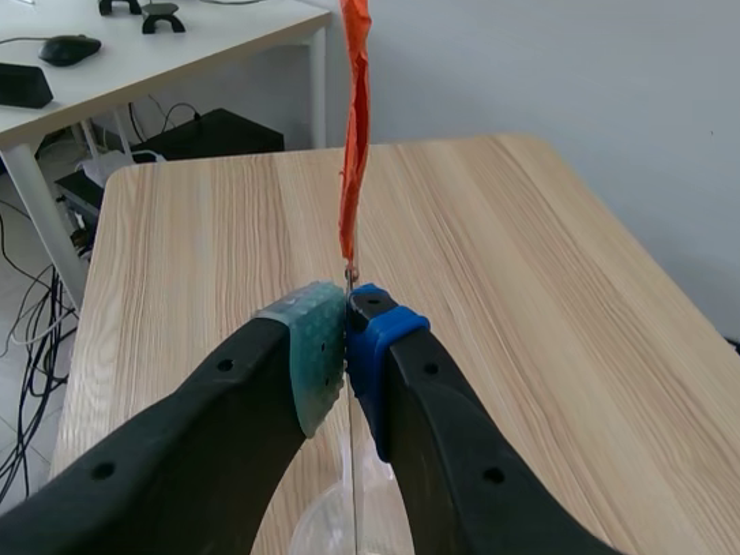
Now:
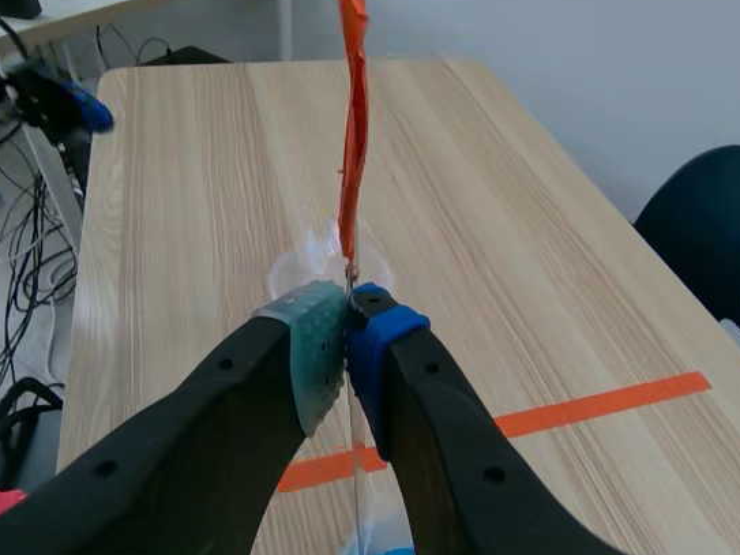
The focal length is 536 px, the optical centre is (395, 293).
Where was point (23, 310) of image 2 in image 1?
[39, 395]
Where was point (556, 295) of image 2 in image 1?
[674, 492]
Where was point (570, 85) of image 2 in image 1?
[641, 156]
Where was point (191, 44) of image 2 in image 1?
[221, 107]
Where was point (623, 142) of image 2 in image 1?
[705, 220]
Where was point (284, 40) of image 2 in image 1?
[316, 106]
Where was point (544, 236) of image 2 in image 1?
[646, 393]
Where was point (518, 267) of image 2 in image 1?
[618, 447]
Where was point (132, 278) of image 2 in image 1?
hidden
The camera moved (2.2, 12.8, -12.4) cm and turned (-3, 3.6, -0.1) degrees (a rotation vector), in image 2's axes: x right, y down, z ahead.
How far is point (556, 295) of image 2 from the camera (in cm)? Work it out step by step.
Same point in image 1: (674, 492)
Lens distortion: small
Without the rotation = (674, 492) rotated by (3, -3.6, 0.1) degrees = (628, 456)
Shift in y = 456 - 295 = 161 px
Pixels from centre = 456 - 293 = 163 px
Depth = (focal length × move down - pixels from centre × move ahead) / shift = (536 × 12.8 - 163 × (-12.4)) / 161 = (6860.8 - (-2021.2)) / 161 = 8882 / 161 = 55.2 cm
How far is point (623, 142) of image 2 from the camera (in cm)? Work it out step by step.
Same point in image 1: (705, 220)
Lens distortion: small
Without the rotation = (705, 220) rotated by (3, -3.6, 0.1) degrees = (664, 195)
Shift in y = 195 - 142 = 53 px
Pixels from centre = 195 - 293 = -98 px
Depth = (focal length × move down - pixels from centre × move ahead) / shift = (536 × 12.8 - (-98) × (-12.4)) / 53 = (6860.8 - 1215.2) / 53 = 5645.6 / 53 = 106.5 cm
